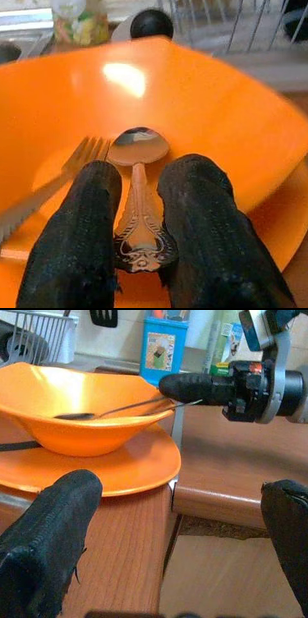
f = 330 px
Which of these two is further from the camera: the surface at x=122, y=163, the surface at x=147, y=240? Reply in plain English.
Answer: The farther one is the surface at x=122, y=163.
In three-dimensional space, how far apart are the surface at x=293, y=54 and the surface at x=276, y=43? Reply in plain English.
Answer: 2.1 cm or so.
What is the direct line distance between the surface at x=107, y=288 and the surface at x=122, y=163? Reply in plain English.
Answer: My estimate is 14.8 cm.
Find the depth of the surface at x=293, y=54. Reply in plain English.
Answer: Around 36.9 cm.
